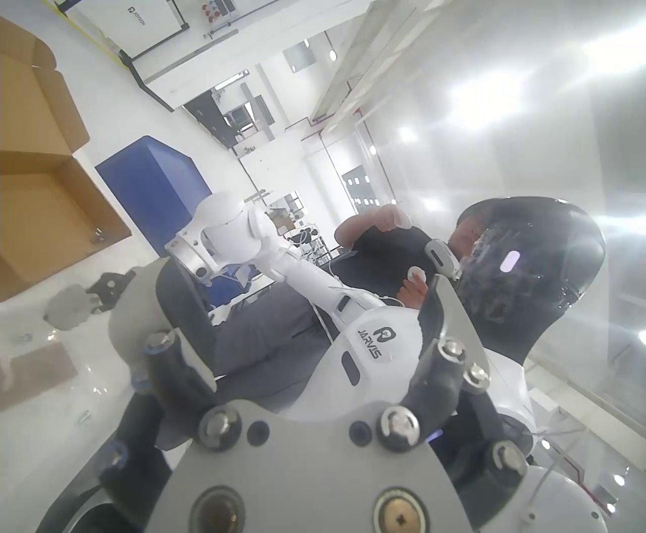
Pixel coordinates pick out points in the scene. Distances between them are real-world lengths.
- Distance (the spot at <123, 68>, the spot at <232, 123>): 262 centimeters
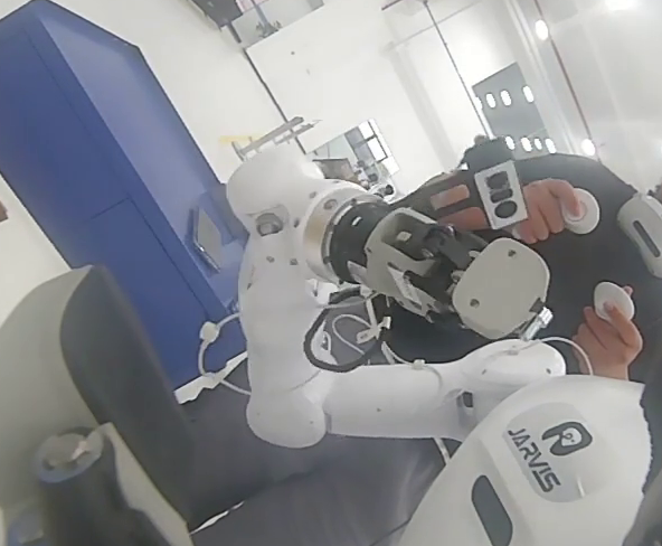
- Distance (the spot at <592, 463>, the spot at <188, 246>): 71 centimeters
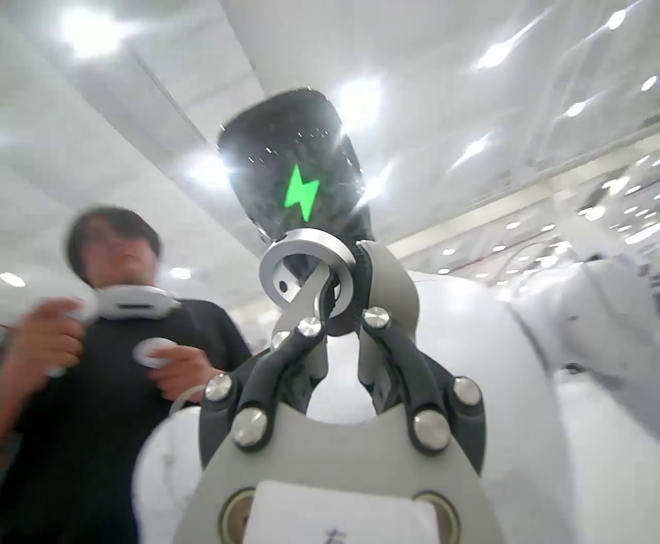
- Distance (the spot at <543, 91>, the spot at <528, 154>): 106 centimeters
